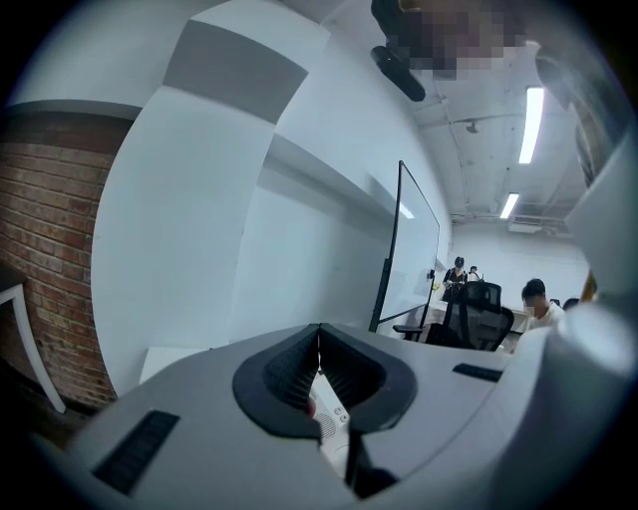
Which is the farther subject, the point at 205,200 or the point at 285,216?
the point at 285,216

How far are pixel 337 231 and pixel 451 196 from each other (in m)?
3.601

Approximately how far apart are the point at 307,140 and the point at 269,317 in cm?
78.5

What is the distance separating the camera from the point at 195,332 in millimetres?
322

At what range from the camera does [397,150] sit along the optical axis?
100.4cm

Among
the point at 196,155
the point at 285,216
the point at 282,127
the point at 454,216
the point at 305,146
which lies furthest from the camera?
the point at 454,216

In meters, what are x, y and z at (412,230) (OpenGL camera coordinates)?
(0.588, 0.141, -0.850)

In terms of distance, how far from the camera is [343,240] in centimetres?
89.7

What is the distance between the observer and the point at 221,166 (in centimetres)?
32.8

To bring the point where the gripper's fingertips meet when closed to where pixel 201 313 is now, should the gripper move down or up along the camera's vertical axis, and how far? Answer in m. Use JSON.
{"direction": "down", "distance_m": 0.111}

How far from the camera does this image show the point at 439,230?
1.429m

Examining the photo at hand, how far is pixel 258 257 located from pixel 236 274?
114mm

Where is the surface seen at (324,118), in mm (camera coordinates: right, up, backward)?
(27, 608, -541)

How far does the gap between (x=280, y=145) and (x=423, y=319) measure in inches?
74.25

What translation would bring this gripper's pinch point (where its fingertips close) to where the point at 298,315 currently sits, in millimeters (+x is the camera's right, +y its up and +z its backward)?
(-114, -282, -659)

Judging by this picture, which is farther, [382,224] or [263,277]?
[382,224]

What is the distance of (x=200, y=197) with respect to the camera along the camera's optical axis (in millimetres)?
310

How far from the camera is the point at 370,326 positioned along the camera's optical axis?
700 millimetres

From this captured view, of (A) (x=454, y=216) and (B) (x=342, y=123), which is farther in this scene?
(A) (x=454, y=216)

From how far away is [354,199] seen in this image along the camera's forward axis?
2.817ft

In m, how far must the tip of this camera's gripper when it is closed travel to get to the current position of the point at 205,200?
0.406

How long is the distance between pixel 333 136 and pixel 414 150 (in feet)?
4.349

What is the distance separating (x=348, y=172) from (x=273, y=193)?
358mm

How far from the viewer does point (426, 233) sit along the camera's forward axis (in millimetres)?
1069

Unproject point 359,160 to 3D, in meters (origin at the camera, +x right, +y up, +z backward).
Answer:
(0.214, 0.483, -0.701)

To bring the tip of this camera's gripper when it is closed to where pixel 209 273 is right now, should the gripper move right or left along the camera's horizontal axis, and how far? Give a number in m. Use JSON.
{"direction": "left", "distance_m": 0.293}

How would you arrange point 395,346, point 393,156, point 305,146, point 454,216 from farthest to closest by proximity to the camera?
point 454,216 → point 393,156 → point 305,146 → point 395,346
